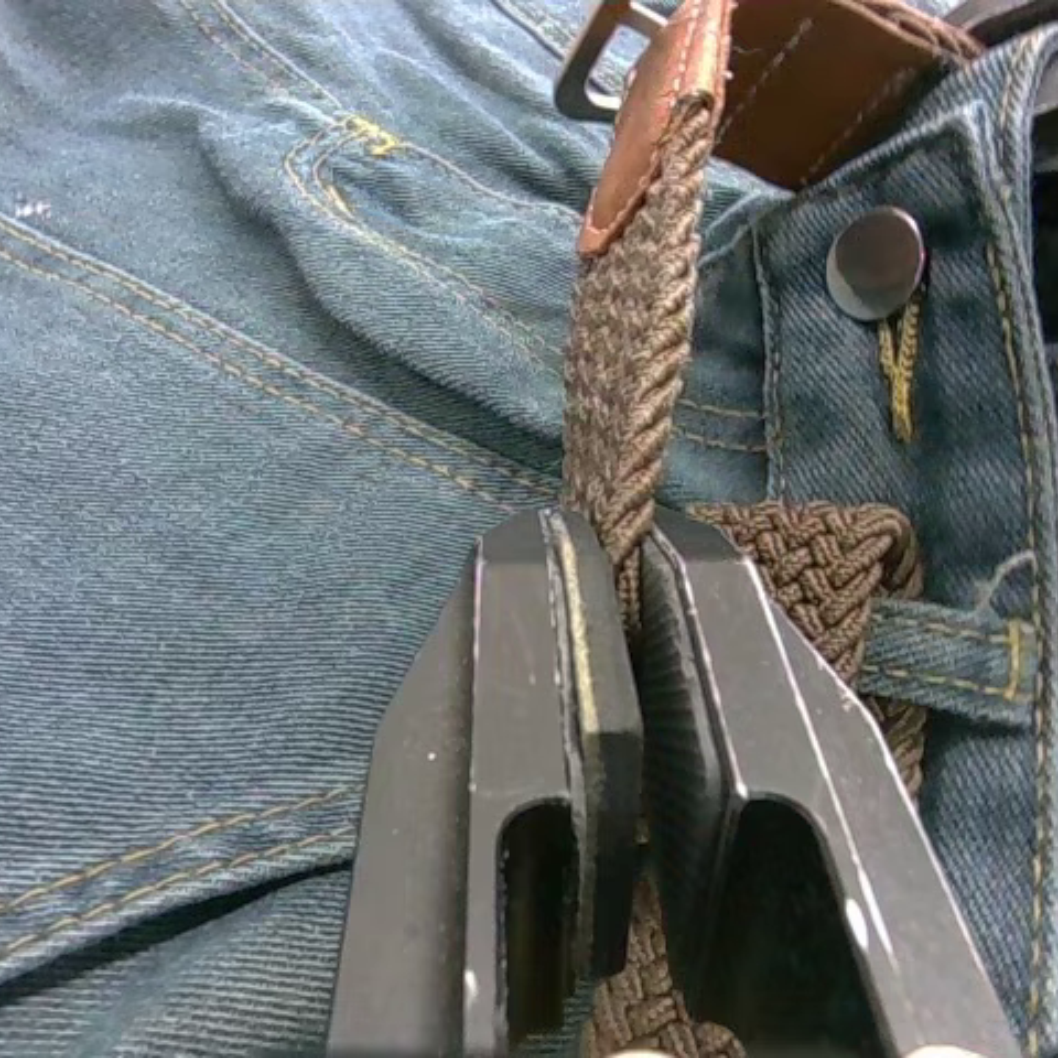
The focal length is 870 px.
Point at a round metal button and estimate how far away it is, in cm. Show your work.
Position in the image: (876, 263)
Endpoints: (835, 304), (915, 225)
Span in pixels = sqrt((915 - 835)^2 + (304 - 225)^2) = 112 px
Physical span: about 1.6 cm
Depth = focal length * physical span / span in pixels = 870 * 1.6 / 112 = 12.4 cm
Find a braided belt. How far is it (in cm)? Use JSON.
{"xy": [631, 331], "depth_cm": 9.1}
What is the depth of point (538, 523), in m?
0.083
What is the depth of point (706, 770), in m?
0.060
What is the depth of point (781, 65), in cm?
13.0
